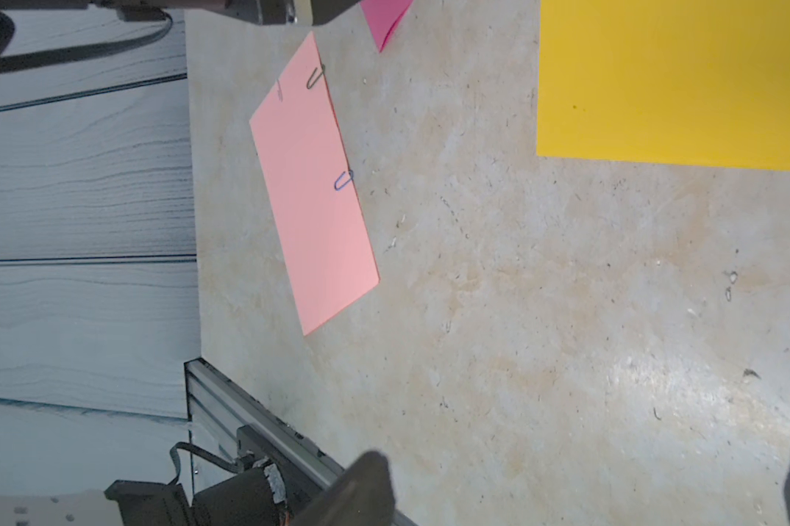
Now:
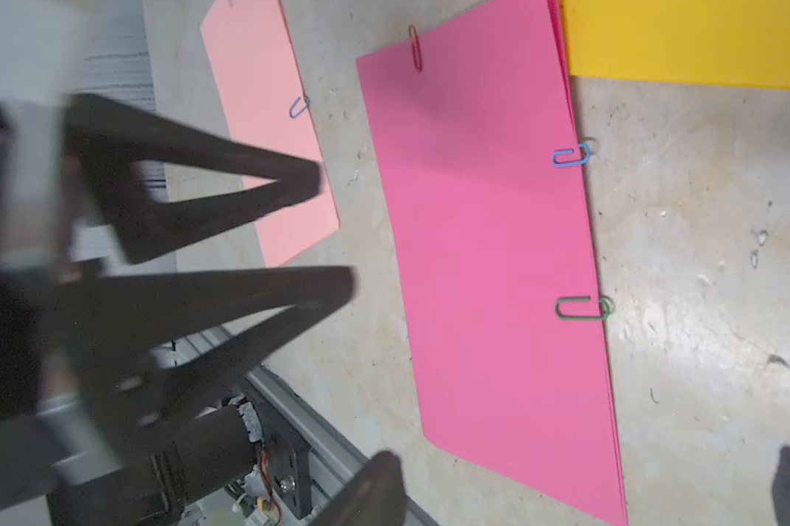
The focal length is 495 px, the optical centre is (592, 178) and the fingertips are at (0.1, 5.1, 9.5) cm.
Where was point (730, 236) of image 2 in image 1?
[709, 278]
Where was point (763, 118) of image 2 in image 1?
[728, 188]
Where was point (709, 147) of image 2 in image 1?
[690, 210]
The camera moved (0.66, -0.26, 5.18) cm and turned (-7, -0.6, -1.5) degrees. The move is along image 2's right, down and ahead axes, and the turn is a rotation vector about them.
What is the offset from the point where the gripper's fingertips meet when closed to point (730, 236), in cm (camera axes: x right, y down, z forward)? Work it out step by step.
In image 1: (709, 278)
Lens distortion: small
Corrected for the turn = (709, 278) rotated by (7, 0.6, 1.5) degrees = (711, 219)
Disparity in x = 711 - 730 = -19 px
Pixels from centre = 711 - 592 = 119 px
Depth = (focal length × move right - pixels from centre × move ahead) / disparity = (495 × 0.66 - 119 × 5.18) / (-19) = (326.7 - 616.42) / (-19) = -289.72 / (-19) = 15.2 cm
Right of the camera = (x - centre x) × depth / focal length = (730 - 592) × 15.2 / 495 = 4.2 cm
Down from the camera = (y - centre y) × depth / focal length = (236 - 178) × 15.2 / 495 = 1.8 cm
From the fingertips = (right, down, depth) - fingertips = (4.2, 1.8, 15.2) - (0.1, 5.1, 9.5) = (4.1, -3.3, 5.7) cm
Between the fingers? no
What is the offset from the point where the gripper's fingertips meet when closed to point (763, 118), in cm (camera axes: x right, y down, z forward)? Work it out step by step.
In image 1: (728, 188)
Lens distortion: small
Corrected for the turn = (728, 188) rotated by (7, 0.6, 1.5) degrees = (735, 131)
Disparity in x = 735 - 763 = -28 px
Pixels from centre = 735 - 592 = 143 px
Depth = (focal length × move right - pixels from centre × move ahead) / disparity = (495 × 0.66 - 143 × 5.18) / (-28) = (326.7 - 740.74) / (-28) = -414.04 / (-28) = 14.8 cm
Right of the camera = (x - centre x) × depth / focal length = (763 - 592) × 14.8 / 495 = 5.1 cm
Down from the camera = (y - centre y) × depth / focal length = (118 - 178) × 14.8 / 495 = -1.8 cm
From the fingertips = (right, down, depth) - fingertips = (5.1, -1.8, 14.8) - (0.1, 5.1, 9.5) = (5.0, -6.9, 5.3) cm
Between the fingers? no
